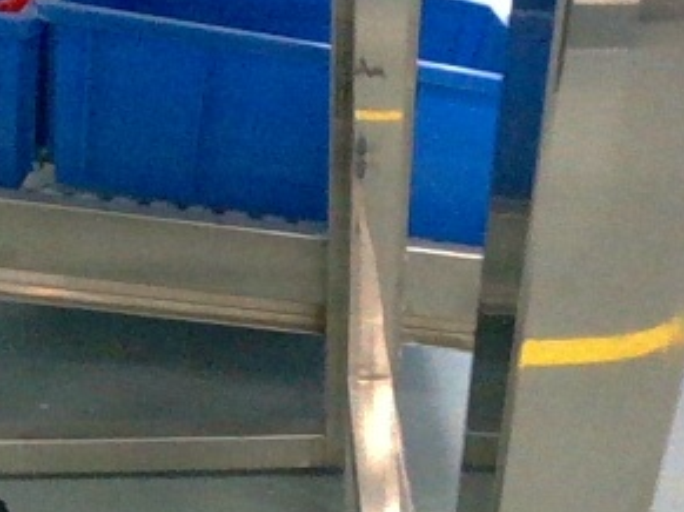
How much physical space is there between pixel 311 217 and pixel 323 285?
76 millimetres

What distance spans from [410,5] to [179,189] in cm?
32.1

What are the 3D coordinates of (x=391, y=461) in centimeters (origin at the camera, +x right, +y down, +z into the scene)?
(3.7, 15.5, 70.2)

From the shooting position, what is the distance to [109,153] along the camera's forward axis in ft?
2.866

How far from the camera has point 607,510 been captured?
0.717 ft

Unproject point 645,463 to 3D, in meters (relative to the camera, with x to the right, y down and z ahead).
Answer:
(0.068, 0.047, 0.213)

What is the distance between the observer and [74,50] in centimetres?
81.9

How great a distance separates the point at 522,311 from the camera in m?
0.196

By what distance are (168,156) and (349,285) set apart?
9.34 inches

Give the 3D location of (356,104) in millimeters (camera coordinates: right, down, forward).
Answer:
(10, -111, 703)

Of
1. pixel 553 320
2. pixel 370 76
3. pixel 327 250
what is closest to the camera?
pixel 553 320

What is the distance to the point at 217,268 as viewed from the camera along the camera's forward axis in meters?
0.876

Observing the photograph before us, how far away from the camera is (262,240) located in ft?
2.838

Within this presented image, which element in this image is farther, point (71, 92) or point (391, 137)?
point (71, 92)

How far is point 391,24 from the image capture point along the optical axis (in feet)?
2.233

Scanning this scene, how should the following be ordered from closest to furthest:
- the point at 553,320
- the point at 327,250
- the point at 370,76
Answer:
the point at 553,320
the point at 370,76
the point at 327,250

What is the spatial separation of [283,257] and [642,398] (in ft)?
2.237

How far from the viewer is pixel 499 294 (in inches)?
8.13

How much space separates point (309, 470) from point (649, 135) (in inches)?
33.12

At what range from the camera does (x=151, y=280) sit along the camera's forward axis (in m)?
0.876

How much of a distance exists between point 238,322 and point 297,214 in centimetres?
12.0

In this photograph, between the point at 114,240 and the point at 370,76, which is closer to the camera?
the point at 370,76
